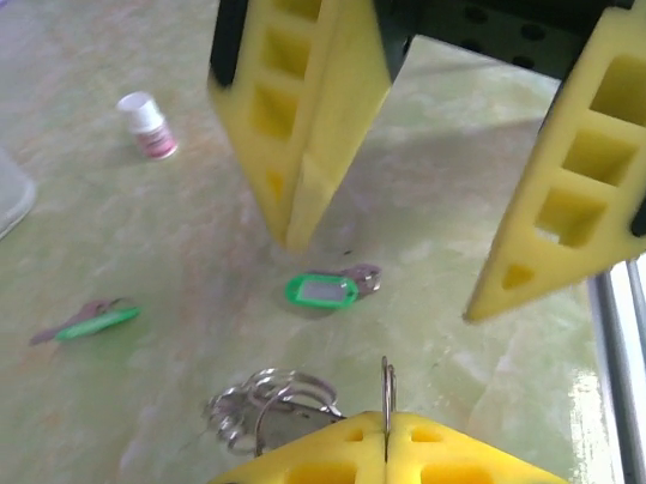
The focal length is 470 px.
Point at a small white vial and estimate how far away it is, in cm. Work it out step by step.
Pixel: (148, 126)
Edges: (132, 133), (163, 117)
Size in pixels = √((163 − 132)² + (133 − 117)²) = 35 px
Physical size ≈ 2.8 cm
Distance from the camera = focal length × physical size ÷ size in pixels = 470 × 2.8 ÷ 35 = 37.6 cm
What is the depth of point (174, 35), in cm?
54.6
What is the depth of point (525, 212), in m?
0.09
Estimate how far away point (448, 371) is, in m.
0.27
